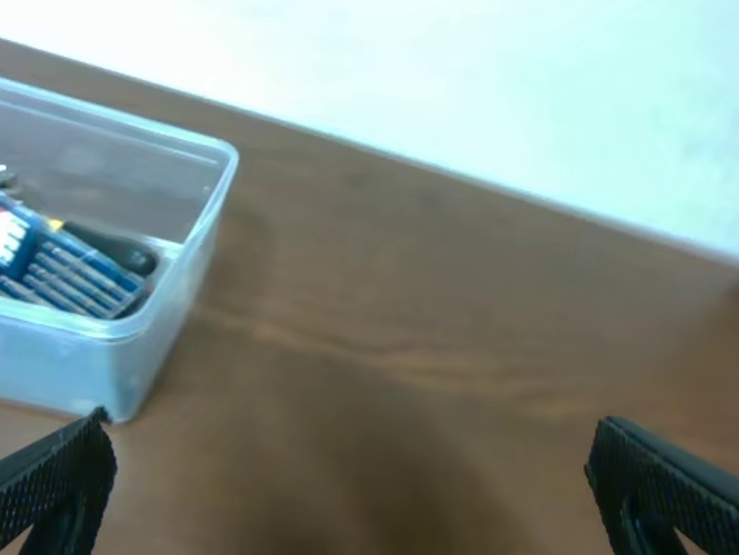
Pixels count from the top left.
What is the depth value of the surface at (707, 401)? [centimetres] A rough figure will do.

45 cm.

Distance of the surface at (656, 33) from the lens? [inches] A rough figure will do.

It's about 21 in away.

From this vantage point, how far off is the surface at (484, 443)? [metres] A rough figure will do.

Its depth is about 0.35 m.

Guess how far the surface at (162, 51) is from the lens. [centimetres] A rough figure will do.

The surface at (162, 51) sits about 56 cm away.

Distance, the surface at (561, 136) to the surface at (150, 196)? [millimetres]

Roughly 470 mm.

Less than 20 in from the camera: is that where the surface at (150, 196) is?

Yes

